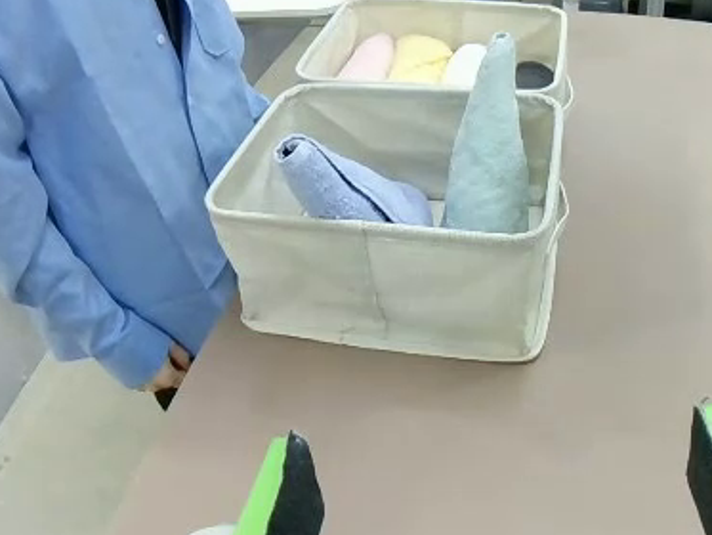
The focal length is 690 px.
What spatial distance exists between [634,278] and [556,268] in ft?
0.254

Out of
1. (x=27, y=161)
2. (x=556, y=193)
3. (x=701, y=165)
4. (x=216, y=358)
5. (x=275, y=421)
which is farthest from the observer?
(x=701, y=165)

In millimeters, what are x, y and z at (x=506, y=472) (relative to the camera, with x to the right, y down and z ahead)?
(112, 157, 502)

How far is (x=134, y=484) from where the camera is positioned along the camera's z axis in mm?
530

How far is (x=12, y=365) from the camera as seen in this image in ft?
6.269

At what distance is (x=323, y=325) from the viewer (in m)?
0.610

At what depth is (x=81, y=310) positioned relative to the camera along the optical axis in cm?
76.4

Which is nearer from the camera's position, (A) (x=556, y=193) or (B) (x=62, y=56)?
(A) (x=556, y=193)

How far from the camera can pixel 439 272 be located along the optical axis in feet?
1.714

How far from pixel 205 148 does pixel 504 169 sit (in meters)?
0.378

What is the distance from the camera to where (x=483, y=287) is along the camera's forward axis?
20.62 inches

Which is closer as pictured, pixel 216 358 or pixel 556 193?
pixel 556 193

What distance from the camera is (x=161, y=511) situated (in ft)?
1.675

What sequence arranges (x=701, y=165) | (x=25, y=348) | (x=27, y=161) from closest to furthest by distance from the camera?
(x=27, y=161)
(x=701, y=165)
(x=25, y=348)

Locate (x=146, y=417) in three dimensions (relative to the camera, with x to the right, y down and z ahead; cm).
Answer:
(-54.8, 38.8, 171.8)

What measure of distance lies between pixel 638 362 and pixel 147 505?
16.72 inches

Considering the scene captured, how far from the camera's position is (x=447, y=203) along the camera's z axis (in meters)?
0.601

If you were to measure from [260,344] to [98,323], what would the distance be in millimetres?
266

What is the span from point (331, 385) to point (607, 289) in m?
0.273

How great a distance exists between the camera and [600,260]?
651 mm

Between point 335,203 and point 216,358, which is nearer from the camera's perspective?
point 335,203

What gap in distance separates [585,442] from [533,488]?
5.9 cm

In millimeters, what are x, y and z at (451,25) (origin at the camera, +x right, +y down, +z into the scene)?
(117, -306, 835)
